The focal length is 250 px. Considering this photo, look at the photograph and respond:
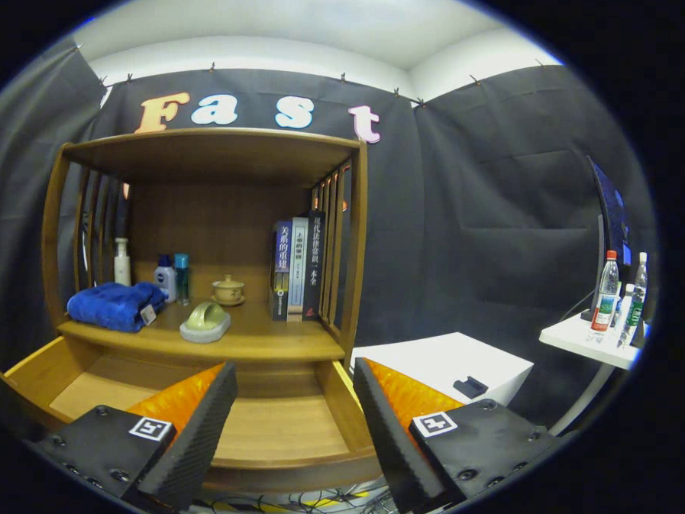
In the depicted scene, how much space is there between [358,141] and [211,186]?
0.472m

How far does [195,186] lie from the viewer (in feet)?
2.013

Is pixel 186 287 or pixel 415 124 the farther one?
pixel 415 124

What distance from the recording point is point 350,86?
1249mm

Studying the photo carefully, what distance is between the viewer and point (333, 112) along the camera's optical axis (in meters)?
1.192

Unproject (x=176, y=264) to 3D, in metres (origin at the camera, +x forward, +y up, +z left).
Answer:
(0.534, -0.019, 0.416)

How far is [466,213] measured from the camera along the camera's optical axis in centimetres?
118.4

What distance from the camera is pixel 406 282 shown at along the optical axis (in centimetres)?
129.7

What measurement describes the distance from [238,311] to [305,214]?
1.044 ft

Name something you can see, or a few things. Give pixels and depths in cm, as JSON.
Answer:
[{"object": "green tape dispenser", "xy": [205, 321], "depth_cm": 37.4}, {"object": "blue towel", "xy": [114, 305], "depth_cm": 30.3}, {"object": "countertop", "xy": [260, 340], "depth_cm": 40.7}, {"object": "smooth wooden drawer", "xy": [289, 427], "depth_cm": 30.2}, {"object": "lidded cup", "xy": [228, 290], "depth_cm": 58.7}]

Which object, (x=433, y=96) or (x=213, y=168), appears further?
(x=433, y=96)

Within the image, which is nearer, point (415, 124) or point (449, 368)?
point (449, 368)

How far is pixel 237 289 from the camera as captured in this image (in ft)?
1.985

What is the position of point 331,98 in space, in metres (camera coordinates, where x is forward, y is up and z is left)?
(1.193, 1.073, 0.012)

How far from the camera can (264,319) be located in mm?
530

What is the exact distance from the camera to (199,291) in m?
0.637

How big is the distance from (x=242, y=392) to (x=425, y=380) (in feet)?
1.356

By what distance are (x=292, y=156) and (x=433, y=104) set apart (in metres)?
1.527
